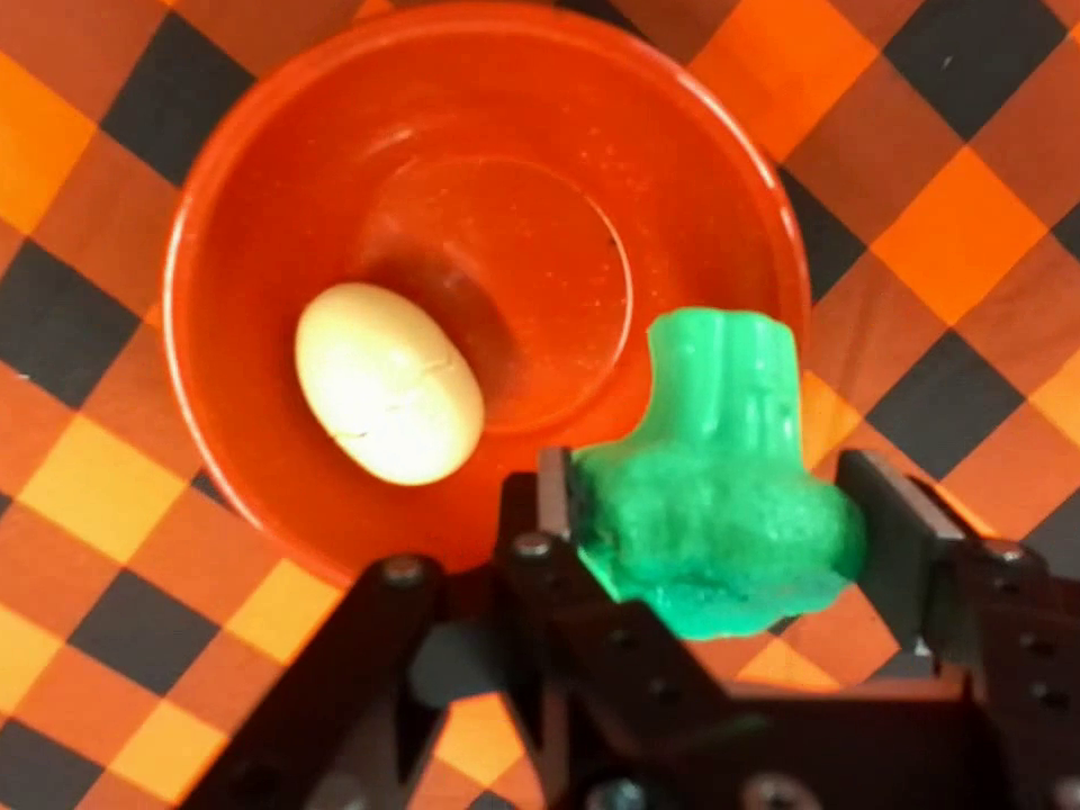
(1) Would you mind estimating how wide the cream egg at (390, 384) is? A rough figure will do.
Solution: 4 cm.
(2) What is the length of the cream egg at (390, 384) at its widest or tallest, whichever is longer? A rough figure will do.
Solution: 6 cm.
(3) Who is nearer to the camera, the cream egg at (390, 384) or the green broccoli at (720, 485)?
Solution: The green broccoli.
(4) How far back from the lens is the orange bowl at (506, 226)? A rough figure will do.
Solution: 25 cm.
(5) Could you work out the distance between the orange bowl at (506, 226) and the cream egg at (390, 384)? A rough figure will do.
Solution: 6 cm.
